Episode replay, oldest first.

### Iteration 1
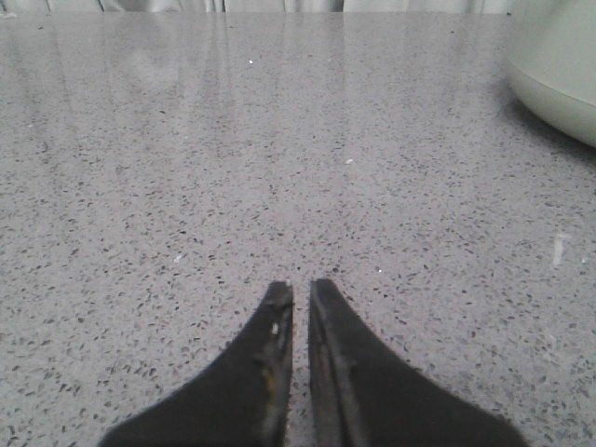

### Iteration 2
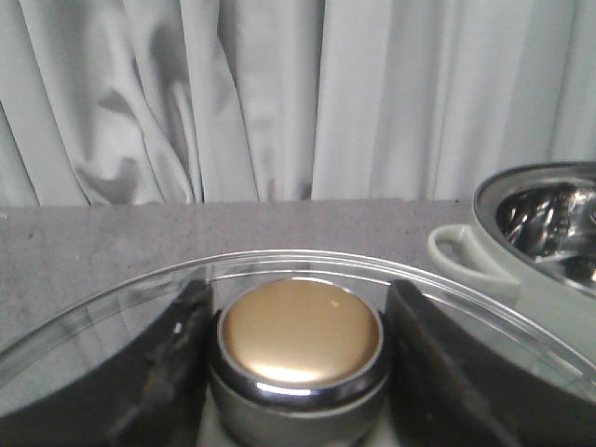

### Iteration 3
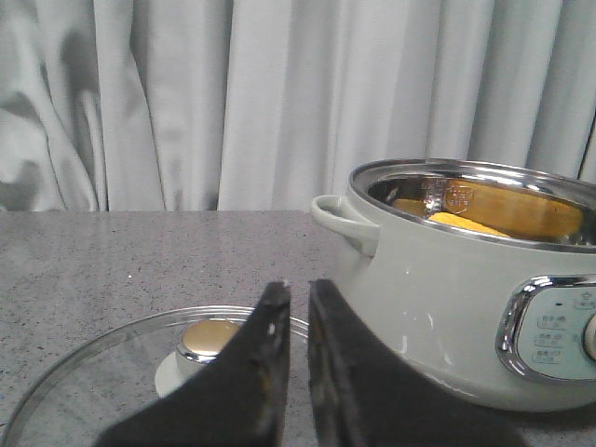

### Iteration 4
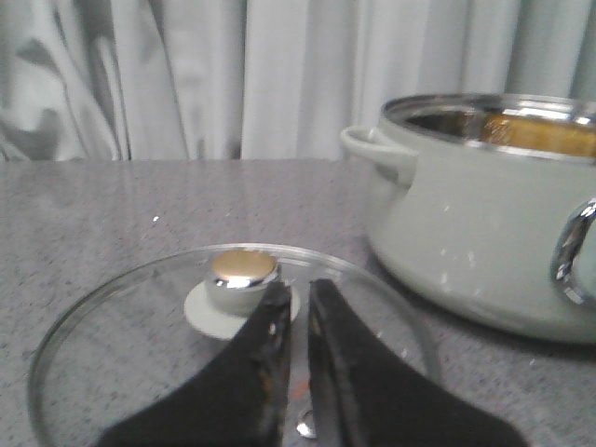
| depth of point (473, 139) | 462mm |
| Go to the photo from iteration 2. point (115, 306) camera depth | 208mm |
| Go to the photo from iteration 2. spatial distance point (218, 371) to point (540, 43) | 603mm |
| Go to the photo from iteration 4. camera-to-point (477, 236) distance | 282mm |
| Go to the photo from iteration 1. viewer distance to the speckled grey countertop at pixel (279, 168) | 266mm |
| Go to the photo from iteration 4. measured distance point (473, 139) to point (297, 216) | 196mm |
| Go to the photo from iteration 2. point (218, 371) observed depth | 95mm |
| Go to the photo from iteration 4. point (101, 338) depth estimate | 303mm |
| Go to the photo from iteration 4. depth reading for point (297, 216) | 497mm |
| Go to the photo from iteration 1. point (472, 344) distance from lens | 163mm |
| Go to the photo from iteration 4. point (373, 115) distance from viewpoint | 679mm |
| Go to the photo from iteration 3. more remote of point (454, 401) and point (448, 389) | point (448, 389) |
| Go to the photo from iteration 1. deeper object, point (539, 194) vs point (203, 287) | point (539, 194) |
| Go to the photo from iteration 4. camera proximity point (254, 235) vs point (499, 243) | point (499, 243) |
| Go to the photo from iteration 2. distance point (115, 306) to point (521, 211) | 331mm |
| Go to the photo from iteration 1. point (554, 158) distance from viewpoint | 273mm |
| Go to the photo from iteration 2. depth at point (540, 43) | 559mm |
